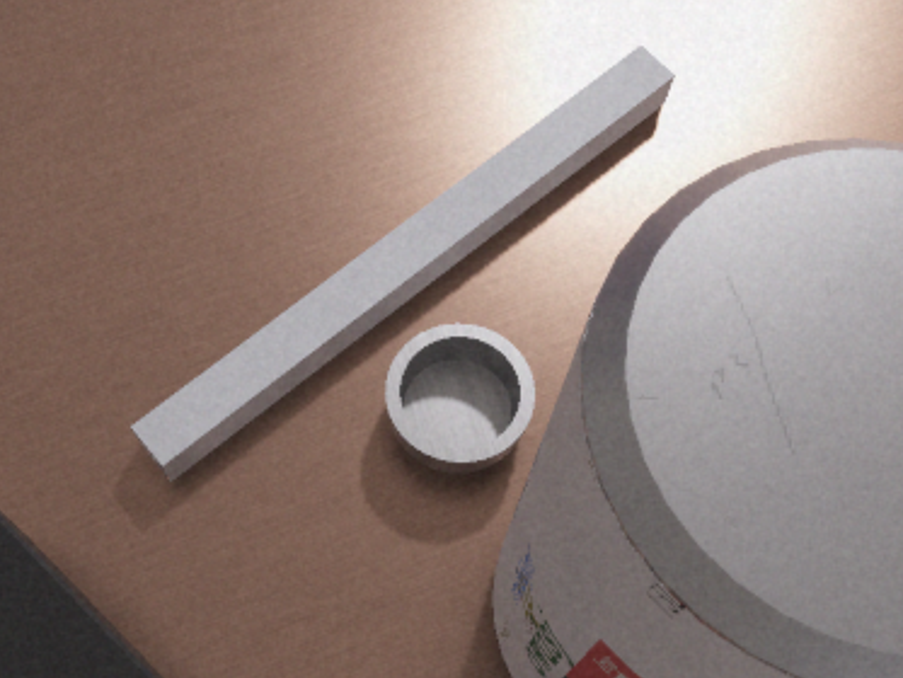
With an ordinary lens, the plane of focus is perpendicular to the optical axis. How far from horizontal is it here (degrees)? 24
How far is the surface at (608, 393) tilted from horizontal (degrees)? 45
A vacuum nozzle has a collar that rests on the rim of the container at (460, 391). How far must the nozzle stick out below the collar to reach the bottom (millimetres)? 10
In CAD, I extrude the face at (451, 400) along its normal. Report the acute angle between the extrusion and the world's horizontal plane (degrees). 90
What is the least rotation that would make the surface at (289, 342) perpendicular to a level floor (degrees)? 90
